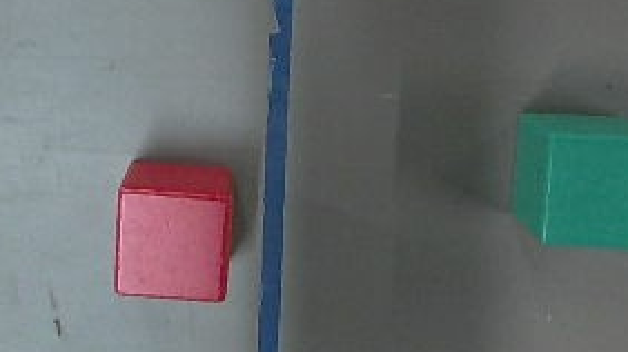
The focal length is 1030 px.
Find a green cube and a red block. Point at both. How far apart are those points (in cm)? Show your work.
Green cube: at (589, 168), depth ≈ 43.3 cm
Red block: at (174, 206), depth ≈ 44.2 cm
Gap in the image plane ≈ 17.5 cm
Depth gap = 44.2 - 43.3 = 0.9 cm
Straight-line distance = √(gap in the image plane² + depth gap²) = √(17.5² + 0.9²) = 17.5 cm
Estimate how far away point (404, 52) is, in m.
0.478
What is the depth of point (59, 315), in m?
0.503
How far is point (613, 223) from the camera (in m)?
0.438
